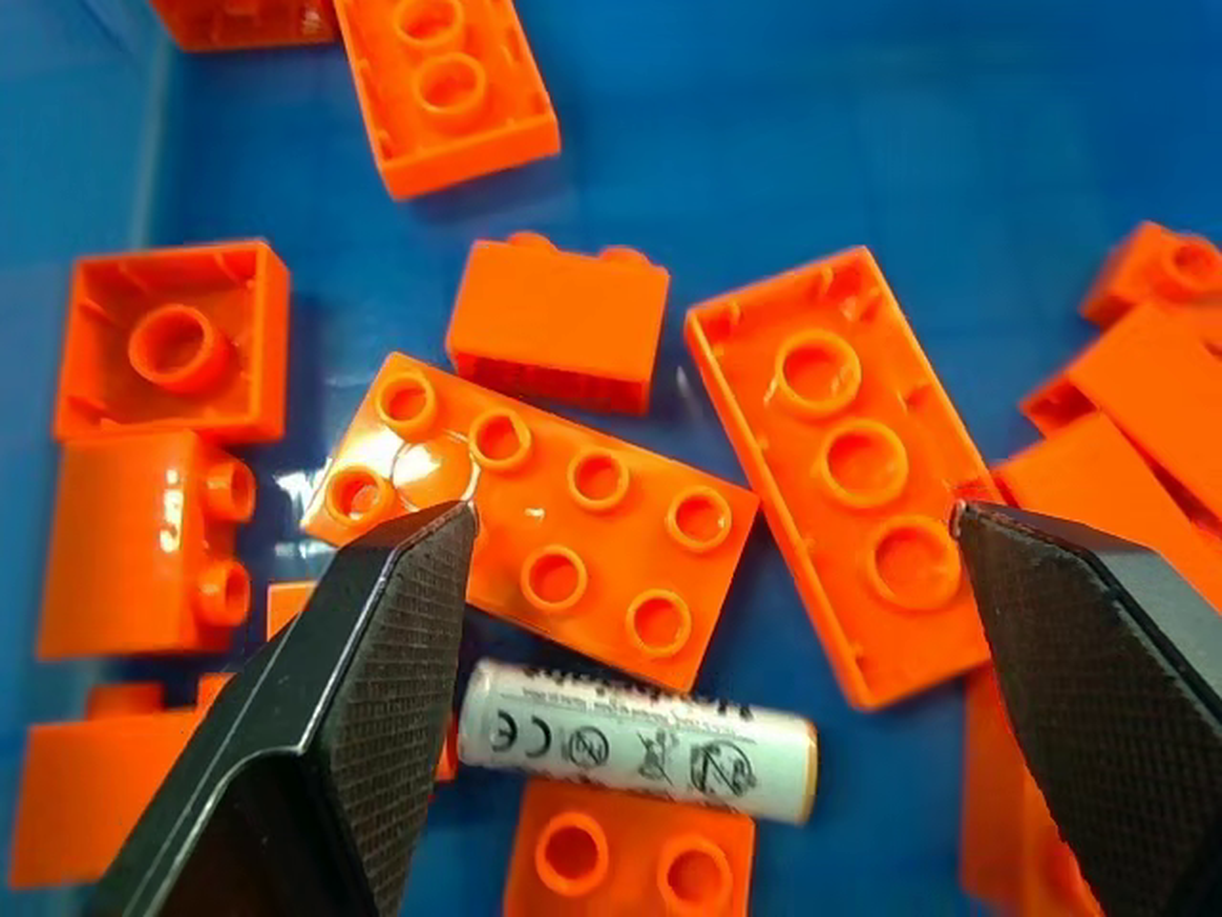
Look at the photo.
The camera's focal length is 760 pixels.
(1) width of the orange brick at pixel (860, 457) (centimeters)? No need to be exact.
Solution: approximately 3 centimeters
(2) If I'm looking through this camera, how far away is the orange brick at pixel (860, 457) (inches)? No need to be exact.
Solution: approximately 4 inches
